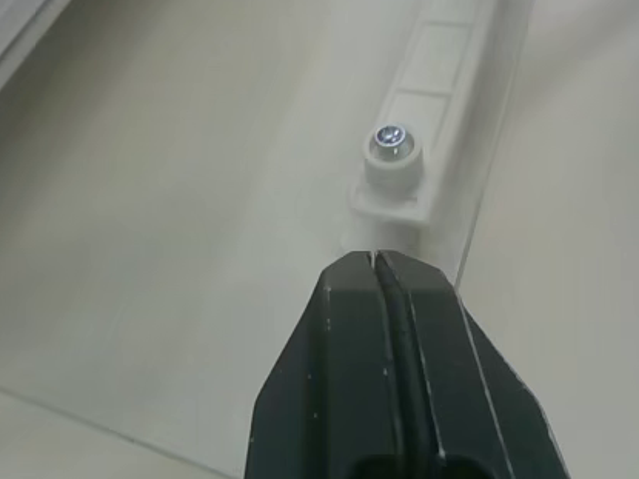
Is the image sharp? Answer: No, it's somewhat soft.
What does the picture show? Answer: A dark gripper points toward a white bar-shaped part with a shiny metal screw at its end, against a pale surface.
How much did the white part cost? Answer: The photo can't show what it cost.
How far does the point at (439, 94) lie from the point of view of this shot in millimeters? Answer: Approx. 139 mm.
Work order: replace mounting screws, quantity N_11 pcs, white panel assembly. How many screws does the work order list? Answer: N_11 pcs
